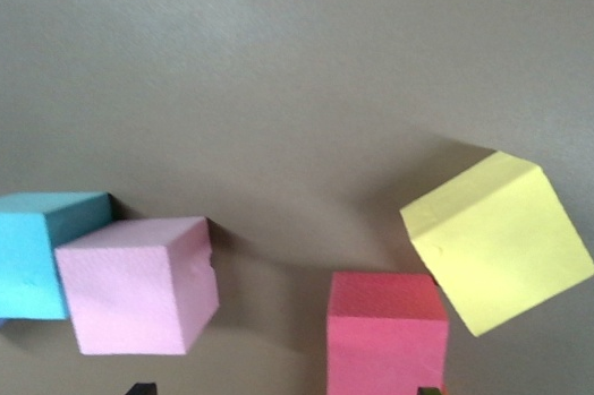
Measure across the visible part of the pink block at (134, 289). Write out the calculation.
Physical size ~ 8.2 cm
Edges: (66, 299), (215, 278)
Size in the image = sqrt((215 - 66)**2 + (299 - 278)**2) = 150 px
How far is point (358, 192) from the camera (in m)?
0.259
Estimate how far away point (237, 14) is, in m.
0.235
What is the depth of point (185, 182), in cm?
26.6
